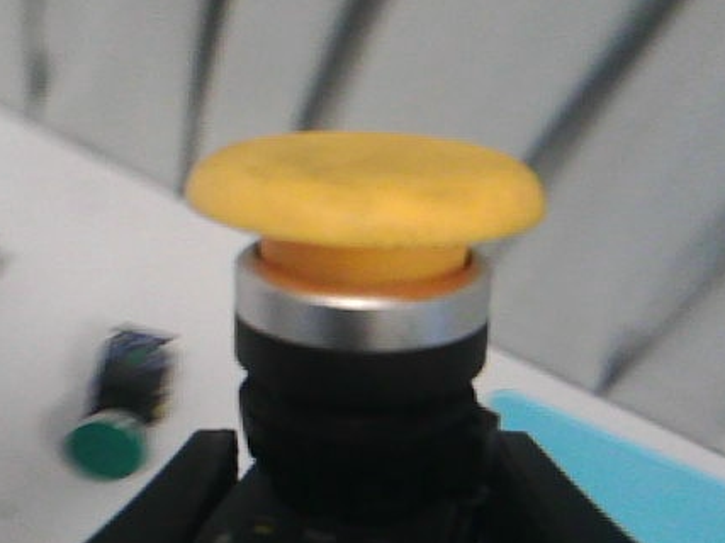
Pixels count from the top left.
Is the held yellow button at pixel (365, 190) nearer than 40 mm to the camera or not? No
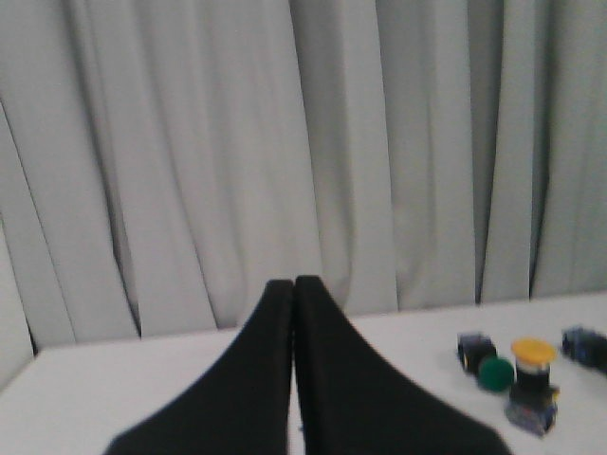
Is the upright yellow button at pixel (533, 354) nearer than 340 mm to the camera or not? No
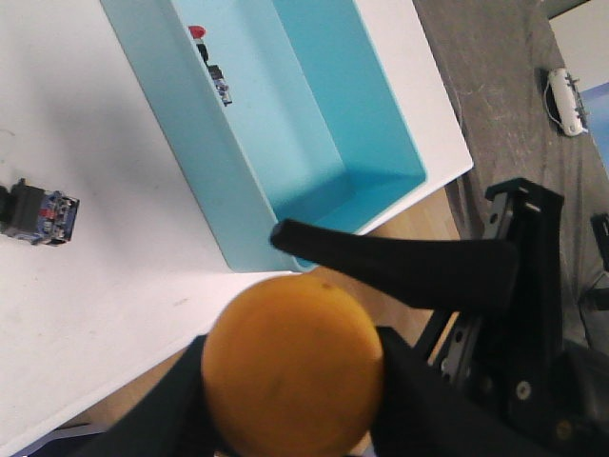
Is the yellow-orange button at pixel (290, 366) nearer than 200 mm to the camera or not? Yes
